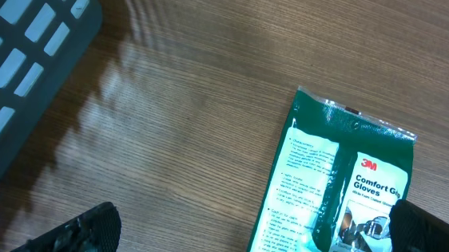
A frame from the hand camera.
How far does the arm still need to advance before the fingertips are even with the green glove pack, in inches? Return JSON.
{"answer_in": 4.9}
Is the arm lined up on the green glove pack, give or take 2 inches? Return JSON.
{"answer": false}
